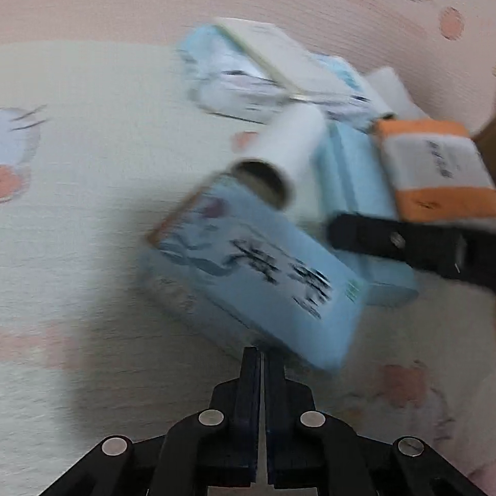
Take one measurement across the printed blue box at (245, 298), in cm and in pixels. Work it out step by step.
True size ≈ 6.5 cm
Edges: (215, 341), (297, 228)
Apparent size = √((297 − 215)² + (341 − 228)²) = 140 px
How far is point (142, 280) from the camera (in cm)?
14.1
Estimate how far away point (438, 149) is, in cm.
21.1
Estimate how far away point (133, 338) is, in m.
0.136
